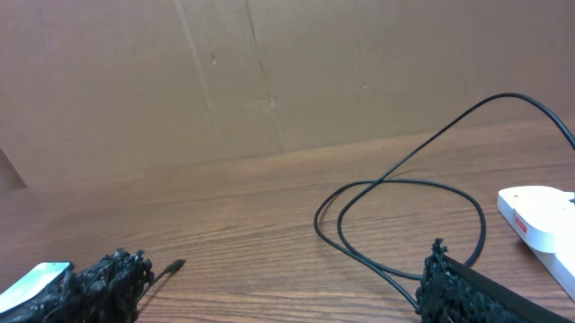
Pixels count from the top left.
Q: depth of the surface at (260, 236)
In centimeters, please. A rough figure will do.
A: Its depth is about 41 cm.
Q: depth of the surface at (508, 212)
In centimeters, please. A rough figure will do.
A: About 32 cm from the camera.
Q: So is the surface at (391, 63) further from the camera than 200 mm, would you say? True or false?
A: true
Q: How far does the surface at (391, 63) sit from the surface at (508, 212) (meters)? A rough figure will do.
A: I'd say 0.33 m.
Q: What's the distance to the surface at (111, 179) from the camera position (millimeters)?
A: It's 764 mm away.
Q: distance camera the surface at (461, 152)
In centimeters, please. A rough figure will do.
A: Its depth is about 48 cm.
